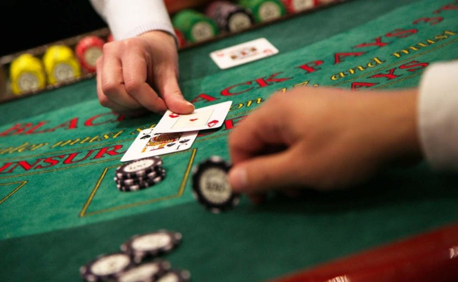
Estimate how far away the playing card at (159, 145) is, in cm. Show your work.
Endpoints: (128, 148), (197, 135)
Actual size ≈ 25.2 cm
Size in the image = √((197 − 128)² + (148 − 135)²) = 70 px
Focal length ≈ 460 px
Depth = focal length × actual size ÷ size in the image = 460 × 25.2 ÷ 70 = 165.6 cm
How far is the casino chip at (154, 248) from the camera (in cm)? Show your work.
Endpoints: (125, 252), (180, 233)
Actual size ≈ 13.3 cm
Size in the image = √((180 − 125)² + (252 − 233)²) = 58 px
Depth = focal length × actual size ÷ size in the image = 460 × 13.3 ÷ 58 = 105.5 cm
